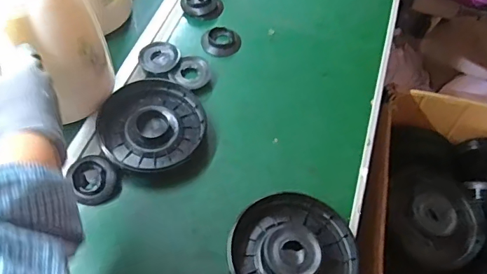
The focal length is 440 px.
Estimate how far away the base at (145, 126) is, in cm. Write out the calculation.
Endpoints: (96, 125), (207, 125)
Actual size ≈ 15.1 cm
Apparent size = 207 − 96 = 111 px
Depth = focal length × actual size ÷ apparent size = 440 × 15.1 ÷ 111 = 59.9 cm
